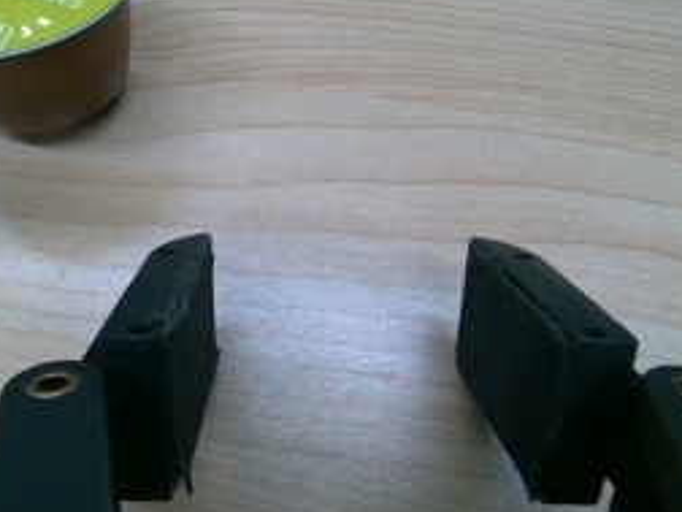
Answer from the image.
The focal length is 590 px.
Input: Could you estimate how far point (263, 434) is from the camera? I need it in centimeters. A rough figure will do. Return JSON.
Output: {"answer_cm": 10}
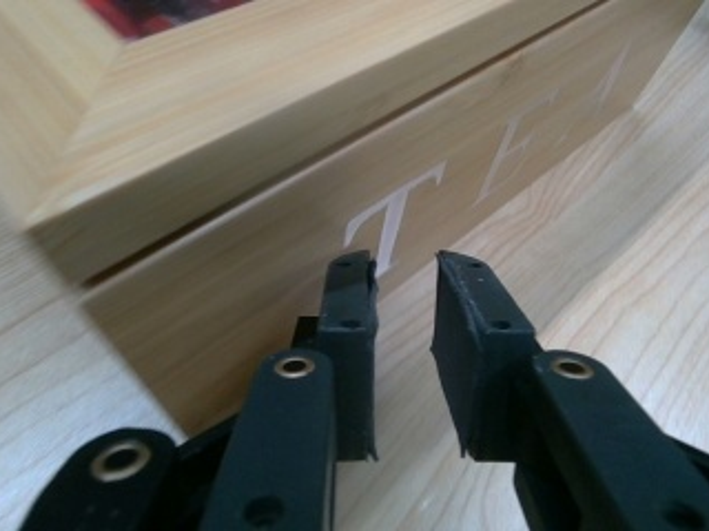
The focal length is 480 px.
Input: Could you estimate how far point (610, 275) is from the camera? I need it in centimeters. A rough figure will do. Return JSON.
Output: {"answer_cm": 16}
